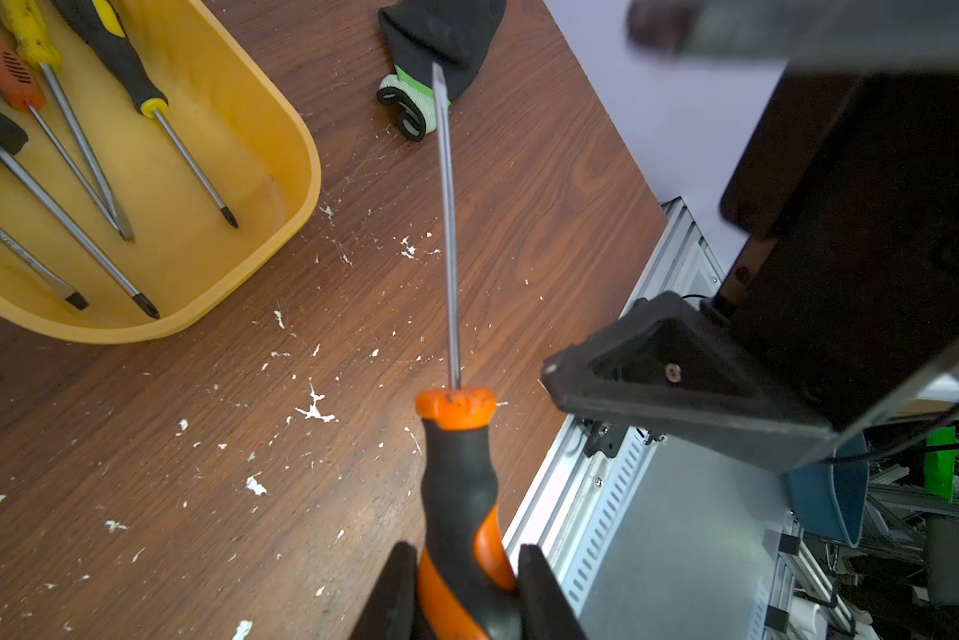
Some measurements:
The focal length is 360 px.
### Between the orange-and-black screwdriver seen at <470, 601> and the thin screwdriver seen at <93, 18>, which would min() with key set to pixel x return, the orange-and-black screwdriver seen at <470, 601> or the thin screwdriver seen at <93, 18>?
The thin screwdriver

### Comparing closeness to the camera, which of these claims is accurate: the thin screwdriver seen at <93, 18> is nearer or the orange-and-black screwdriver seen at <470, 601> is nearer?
The orange-and-black screwdriver is nearer

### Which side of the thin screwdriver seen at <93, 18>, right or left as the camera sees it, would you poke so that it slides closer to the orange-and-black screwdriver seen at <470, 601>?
Left

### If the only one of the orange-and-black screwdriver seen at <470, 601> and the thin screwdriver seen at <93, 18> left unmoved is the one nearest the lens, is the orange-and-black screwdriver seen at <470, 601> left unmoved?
Yes

